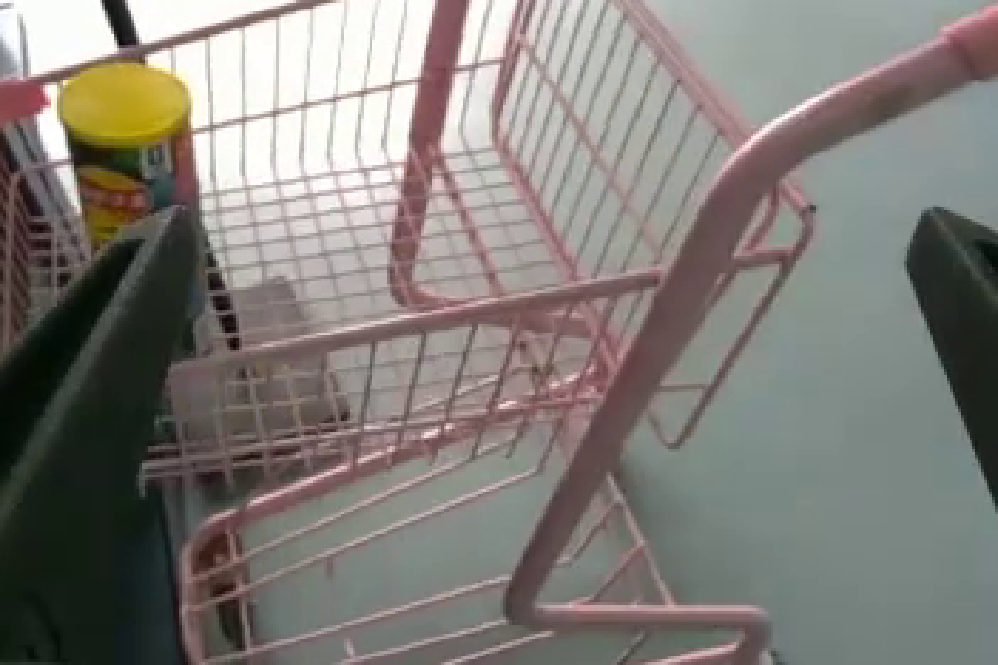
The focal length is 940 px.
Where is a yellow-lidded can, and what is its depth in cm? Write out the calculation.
Pixel: (126, 103)
Opposite edges: (73, 162), (189, 134)
Size in pixels = sqrt((189 - 73)^2 + (162 - 134)^2) = 119 px
Physical size: about 6.2 cm
Depth = focal length * physical size / size in pixels = 940 * 6.2 / 119 = 49.0 cm
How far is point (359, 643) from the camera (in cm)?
115.3
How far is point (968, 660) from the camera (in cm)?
118.9
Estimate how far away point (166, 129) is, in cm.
49.8
